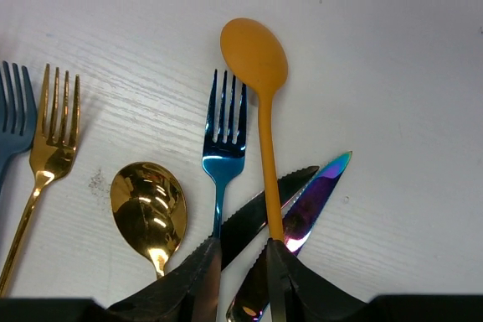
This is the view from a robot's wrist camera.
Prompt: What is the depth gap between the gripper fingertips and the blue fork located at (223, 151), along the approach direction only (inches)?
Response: 2.3in

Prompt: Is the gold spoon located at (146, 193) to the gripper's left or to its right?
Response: left

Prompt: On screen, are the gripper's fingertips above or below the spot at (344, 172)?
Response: below

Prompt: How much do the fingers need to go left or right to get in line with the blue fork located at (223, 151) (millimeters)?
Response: left by 11mm

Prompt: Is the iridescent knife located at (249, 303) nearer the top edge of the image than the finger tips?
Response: no

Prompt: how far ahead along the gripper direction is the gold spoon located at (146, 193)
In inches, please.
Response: 1.1in

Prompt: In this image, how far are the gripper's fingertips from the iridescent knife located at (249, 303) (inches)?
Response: 2.1in

